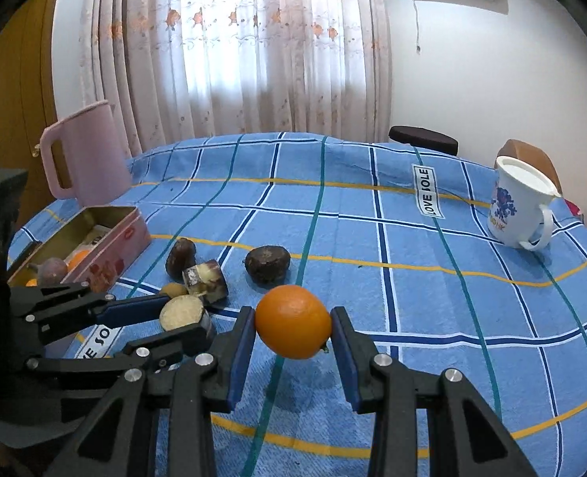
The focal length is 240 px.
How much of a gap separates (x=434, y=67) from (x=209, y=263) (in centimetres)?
256.6

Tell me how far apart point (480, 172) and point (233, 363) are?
420mm

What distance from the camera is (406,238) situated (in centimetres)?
24.5

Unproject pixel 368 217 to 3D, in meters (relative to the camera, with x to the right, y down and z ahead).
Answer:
(0.090, -0.026, 0.282)

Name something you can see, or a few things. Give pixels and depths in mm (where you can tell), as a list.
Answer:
- pink jug [86,151]
- dark stool [423,140]: 1601 mm

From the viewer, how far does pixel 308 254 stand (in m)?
0.231

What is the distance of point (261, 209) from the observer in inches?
12.00

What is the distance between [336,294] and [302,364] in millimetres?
66

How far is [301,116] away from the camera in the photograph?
141.4cm

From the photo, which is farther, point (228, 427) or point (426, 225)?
point (426, 225)

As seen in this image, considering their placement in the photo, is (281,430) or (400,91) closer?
(281,430)

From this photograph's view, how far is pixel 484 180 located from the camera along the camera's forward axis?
0.291 metres

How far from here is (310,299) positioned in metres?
0.112

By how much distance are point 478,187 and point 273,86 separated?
129.1 centimetres

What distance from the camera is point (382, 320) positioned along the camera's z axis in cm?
16.3

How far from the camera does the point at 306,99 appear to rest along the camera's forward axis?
1.396 metres

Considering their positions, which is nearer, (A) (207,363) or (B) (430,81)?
(A) (207,363)

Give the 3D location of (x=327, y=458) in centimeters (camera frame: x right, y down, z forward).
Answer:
(1.9, 11.7, 8.9)
